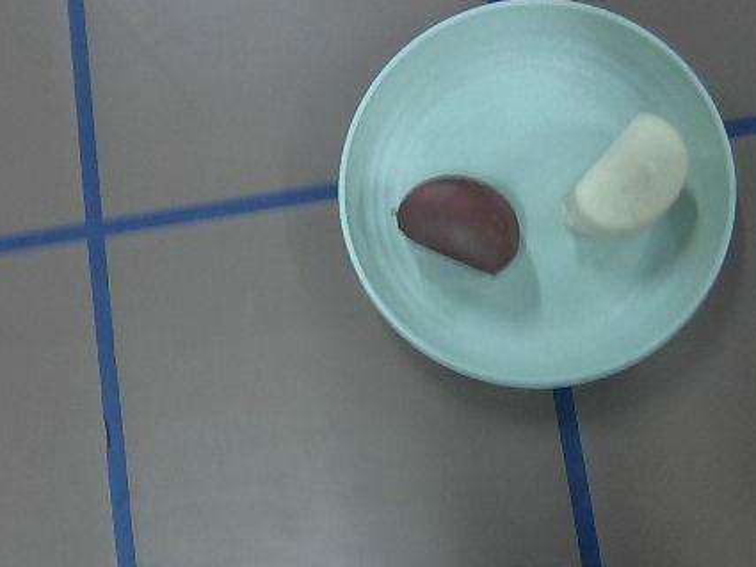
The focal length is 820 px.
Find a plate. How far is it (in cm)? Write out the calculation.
Position in the image: (514, 93)
Opposite edges: (338, 193), (735, 193)
Apparent size = 735 − 338 = 397 px
True size ≈ 19.9 cm
Distance from the camera = focal length × true size ÷ apparent size = 820 × 19.9 ÷ 397 = 41.1 cm
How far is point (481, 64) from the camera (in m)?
0.45
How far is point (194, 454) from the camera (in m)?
0.45
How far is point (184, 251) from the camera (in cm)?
45.9
